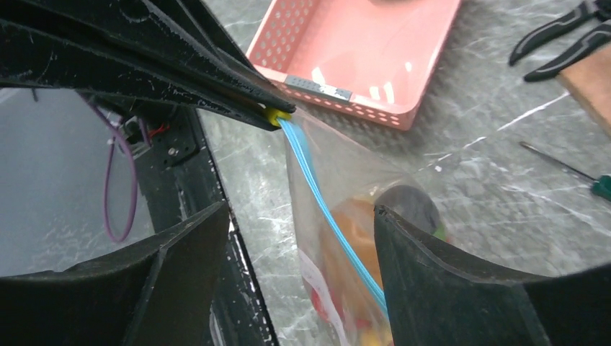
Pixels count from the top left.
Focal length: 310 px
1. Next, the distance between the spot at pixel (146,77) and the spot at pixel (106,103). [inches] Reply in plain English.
12.5in
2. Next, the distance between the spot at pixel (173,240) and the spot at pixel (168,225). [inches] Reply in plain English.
15.1in
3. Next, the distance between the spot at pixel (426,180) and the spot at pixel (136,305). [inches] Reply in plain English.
13.1in
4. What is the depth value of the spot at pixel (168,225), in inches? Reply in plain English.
Estimated at 17.3in.
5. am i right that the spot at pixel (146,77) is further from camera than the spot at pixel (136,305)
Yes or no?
Yes.
